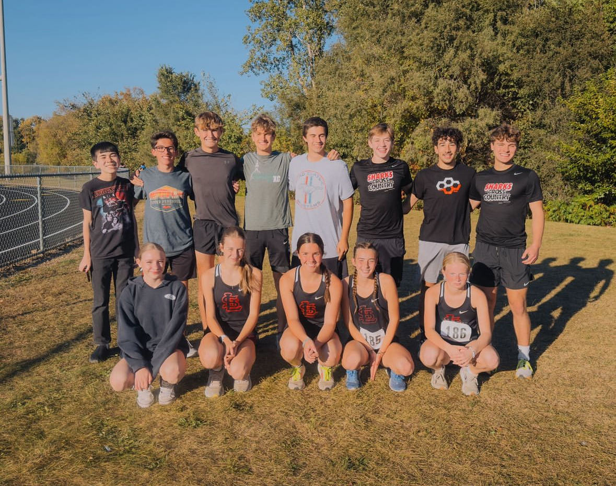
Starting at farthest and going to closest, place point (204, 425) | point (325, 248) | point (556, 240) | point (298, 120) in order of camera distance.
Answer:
point (298, 120) > point (556, 240) > point (325, 248) > point (204, 425)

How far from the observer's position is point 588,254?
409 inches

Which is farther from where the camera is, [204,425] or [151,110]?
[151,110]

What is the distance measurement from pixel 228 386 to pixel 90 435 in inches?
45.0

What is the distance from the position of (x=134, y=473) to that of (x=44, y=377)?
1.85 m

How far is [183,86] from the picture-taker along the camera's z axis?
1805 inches

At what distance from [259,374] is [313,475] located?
1.52 meters

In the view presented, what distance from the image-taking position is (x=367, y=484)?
109 inches

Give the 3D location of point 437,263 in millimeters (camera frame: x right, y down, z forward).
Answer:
(1251, 198, 4582)

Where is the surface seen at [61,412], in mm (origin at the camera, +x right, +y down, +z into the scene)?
(-1850, 1277, 3553)

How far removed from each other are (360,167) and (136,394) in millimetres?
2882

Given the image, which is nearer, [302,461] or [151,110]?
[302,461]

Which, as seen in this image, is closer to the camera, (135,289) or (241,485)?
(241,485)

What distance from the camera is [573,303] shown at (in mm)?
6719

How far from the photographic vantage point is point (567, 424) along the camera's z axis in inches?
135

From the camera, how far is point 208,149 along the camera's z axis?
4.66m

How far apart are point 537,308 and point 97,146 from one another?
580 centimetres

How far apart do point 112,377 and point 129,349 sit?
234 mm

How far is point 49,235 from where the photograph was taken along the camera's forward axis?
1074cm

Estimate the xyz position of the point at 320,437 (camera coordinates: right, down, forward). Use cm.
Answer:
(8, 134, 326)

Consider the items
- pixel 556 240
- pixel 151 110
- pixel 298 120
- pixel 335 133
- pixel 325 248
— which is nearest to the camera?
pixel 325 248

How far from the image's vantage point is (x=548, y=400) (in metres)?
3.81

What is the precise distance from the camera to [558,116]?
1931 centimetres
